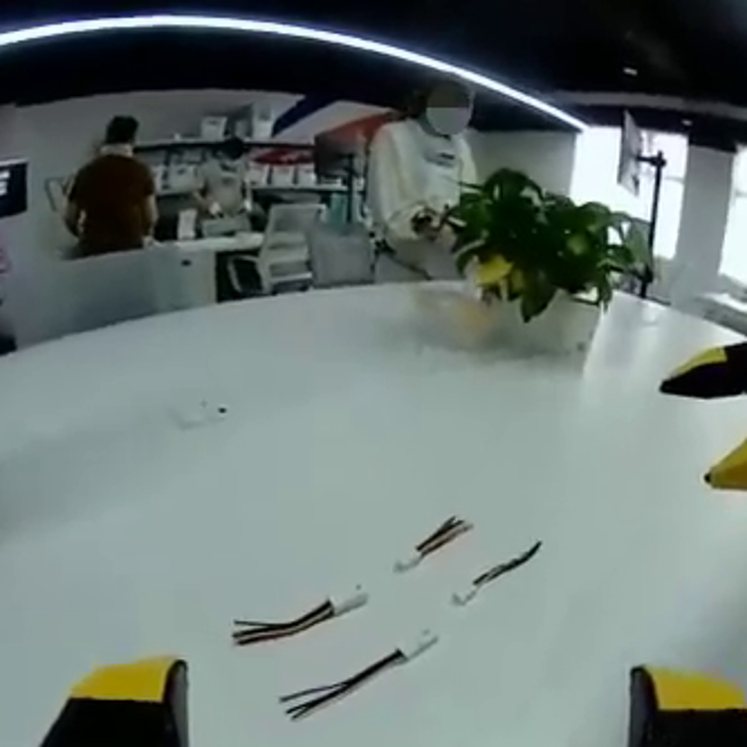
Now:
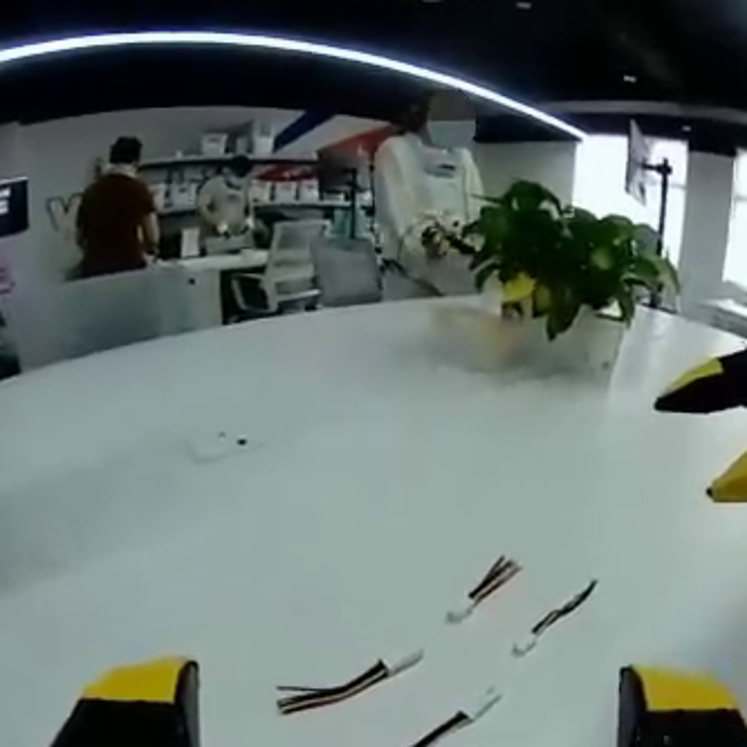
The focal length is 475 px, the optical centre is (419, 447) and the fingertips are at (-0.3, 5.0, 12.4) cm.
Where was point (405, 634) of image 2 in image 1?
[354, 577]
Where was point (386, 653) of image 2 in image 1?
[335, 595]
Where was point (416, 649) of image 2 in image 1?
[362, 592]
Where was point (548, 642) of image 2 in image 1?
[488, 594]
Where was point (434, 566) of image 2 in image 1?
[388, 521]
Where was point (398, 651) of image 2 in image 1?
[345, 593]
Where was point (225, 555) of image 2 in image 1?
[199, 510]
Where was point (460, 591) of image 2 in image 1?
[409, 544]
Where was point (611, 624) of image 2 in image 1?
[555, 585]
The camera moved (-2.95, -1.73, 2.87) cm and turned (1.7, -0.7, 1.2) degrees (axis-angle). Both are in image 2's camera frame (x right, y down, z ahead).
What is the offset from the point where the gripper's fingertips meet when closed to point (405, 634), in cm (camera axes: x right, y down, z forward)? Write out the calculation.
Same point in image 1: (354, 577)
Lens distortion: small
Corrected for the turn = (354, 577) rotated by (-1.7, 0.7, -1.2) degrees = (362, 593)
Shift in x = 362 − 405 = -43 px
Pixels from centre = 362 − 419 = -57 px
Depth = (focal length × move right − pixels from centre × move ahead) ÷ shift = (475 × (-2.95) − (-57) × 2.87) ÷ (-43) = (-1401.25 − (-163.59)) ÷ (-43) = -1237.66 ÷ (-43) = 28.8 cm
Right of the camera ≈ -0.9 cm
Down from the camera ≈ 12.0 cm
From the fingertips = (right, down, depth) − fingertips = (-0.9, 12.0, 28.8) − (-0.3, 5.0, 12.4) = (-0.6, 7.0, 16.4) cm
Between the fingers? no
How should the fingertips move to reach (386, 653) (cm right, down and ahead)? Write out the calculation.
Same point in image 1: (335, 595)
Lens distortion: small
Corrected for the turn = (335, 595) rotated by (-1.7, 0.7, -1.2) degrees = (343, 612)
Shift in x = 343 − 386 = -43 px
Pixels from centre = 343 − 419 = -76 px
Depth = (focal length × move right − pixels from centre × move ahead) ÷ shift = (475 × (-2.95) − (-76) × 2.87) ÷ (-43) = (-1401.25 − (-218.12)) ÷ (-43) = -1183.13 ÷ (-43) = 27.5 cm
Right of the camera ≈ -2.0 cm
Down from the camera ≈ 12.8 cm
From the fingertips = (right, down, depth) − fingertips = (-2.0, 12.8, 27.5) − (-0.3, 5.0, 12.4) = (-1.7, 7.8, 15.1) cm
Between the fingers? no
